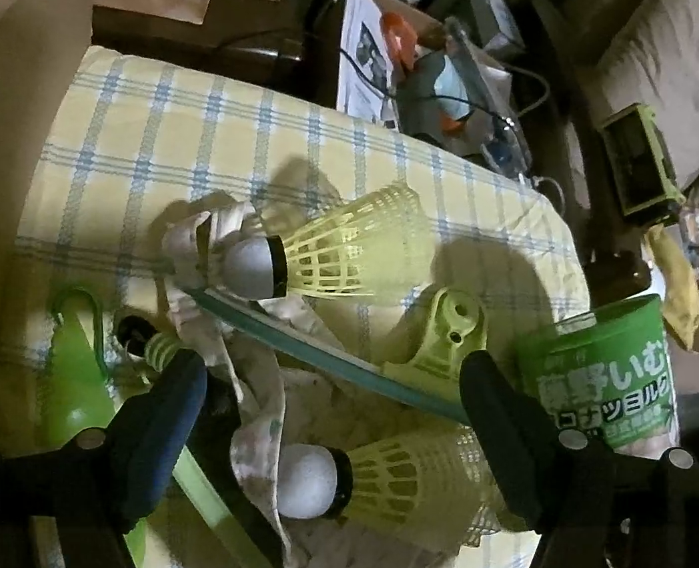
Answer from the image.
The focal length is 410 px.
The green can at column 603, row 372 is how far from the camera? around 174 mm
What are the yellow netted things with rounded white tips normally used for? They are hit back and forth over a net with rackets in badminton.
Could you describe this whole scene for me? A robot gripper's dark fingers reach over a cloth-covered surface strewn with mostly yellow and green items, including two shuttlecocks, a lime clip, a long teal strip and a crumpled pale fabric. A green container with Japanese writing stands on the right. Behind the cloth there is a box of assorted odds and ends with some cables.
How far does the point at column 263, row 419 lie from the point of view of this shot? around 126 mm
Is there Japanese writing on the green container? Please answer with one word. Yes
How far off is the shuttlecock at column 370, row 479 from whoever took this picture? around 125 mm
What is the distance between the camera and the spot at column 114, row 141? around 165 mm
